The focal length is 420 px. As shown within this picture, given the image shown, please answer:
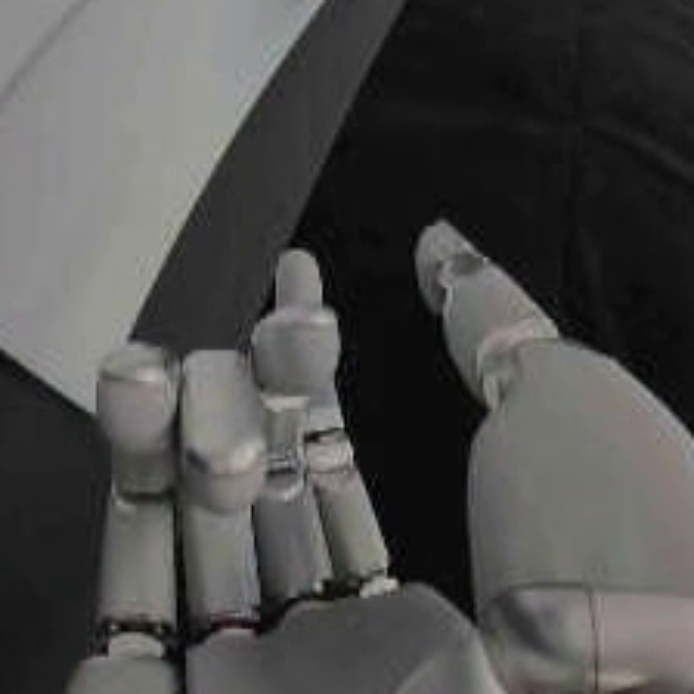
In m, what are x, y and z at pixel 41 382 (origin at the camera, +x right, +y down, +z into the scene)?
(-0.118, 0.011, 0.137)

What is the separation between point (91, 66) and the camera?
11.0 centimetres

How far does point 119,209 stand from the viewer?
149 mm

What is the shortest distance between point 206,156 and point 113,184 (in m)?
0.066

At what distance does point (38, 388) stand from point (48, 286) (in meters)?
0.036

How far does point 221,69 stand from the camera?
0.185 m

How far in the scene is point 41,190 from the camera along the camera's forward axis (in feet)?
0.349

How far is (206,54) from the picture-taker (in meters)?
0.169

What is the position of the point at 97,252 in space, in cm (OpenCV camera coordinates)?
(-9.6, -2.9, 14.3)

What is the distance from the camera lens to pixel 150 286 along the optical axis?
0.183 m

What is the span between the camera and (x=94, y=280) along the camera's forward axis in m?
0.146

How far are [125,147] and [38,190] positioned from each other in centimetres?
4.3

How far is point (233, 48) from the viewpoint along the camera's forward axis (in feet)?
0.616

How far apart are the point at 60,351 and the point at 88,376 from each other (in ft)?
0.070

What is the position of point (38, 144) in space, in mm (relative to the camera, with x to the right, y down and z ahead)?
(-93, -47, 100)

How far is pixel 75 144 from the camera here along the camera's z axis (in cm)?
11.5
